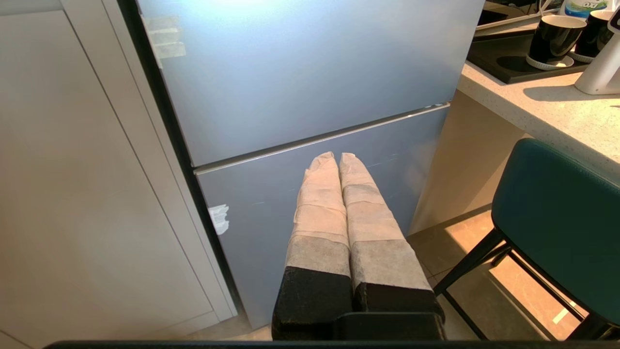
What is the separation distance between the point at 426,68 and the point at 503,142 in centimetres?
66.2

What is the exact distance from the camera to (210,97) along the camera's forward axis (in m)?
0.523

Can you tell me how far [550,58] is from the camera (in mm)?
759

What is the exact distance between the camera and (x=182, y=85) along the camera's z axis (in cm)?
49.3

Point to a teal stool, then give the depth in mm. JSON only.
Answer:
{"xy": [557, 218], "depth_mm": 616}

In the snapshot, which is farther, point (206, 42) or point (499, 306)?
point (499, 306)

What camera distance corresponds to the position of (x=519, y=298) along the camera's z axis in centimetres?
122.2

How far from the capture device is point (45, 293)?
77.7 centimetres

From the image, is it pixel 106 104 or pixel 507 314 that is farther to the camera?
pixel 507 314

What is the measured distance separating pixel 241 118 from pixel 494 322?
3.941ft

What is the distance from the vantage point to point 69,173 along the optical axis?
1.977 feet

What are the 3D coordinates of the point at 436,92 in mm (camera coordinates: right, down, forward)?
(298, -184, 724)

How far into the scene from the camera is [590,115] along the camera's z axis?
612 millimetres

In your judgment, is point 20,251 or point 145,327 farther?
point 145,327

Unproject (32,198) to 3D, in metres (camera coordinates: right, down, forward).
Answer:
(-0.527, 0.049, 0.609)

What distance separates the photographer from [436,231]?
146.6cm

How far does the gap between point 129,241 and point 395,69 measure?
72.4 centimetres

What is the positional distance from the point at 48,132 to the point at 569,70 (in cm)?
111.3
